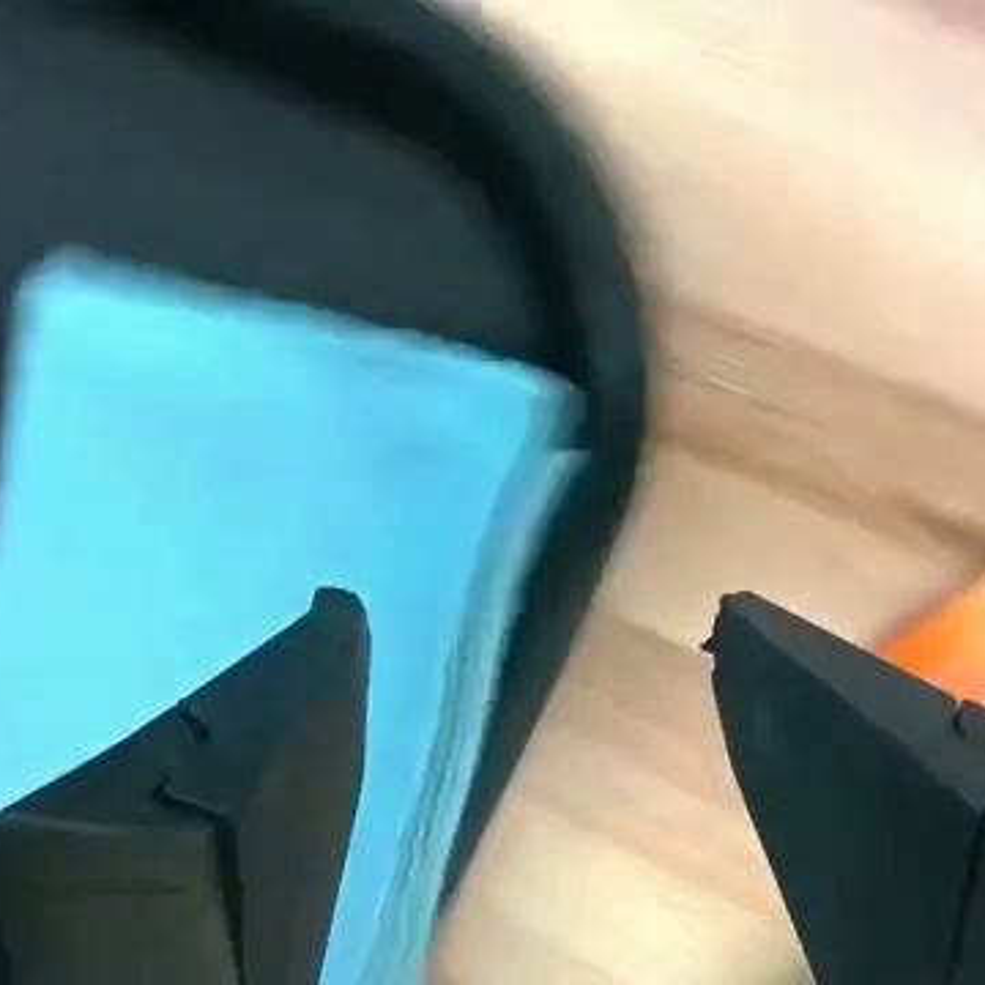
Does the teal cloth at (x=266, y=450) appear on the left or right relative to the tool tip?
Left, judging by the image.

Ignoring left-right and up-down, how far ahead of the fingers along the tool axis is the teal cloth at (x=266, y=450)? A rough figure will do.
7 centimeters in the pointing direction.

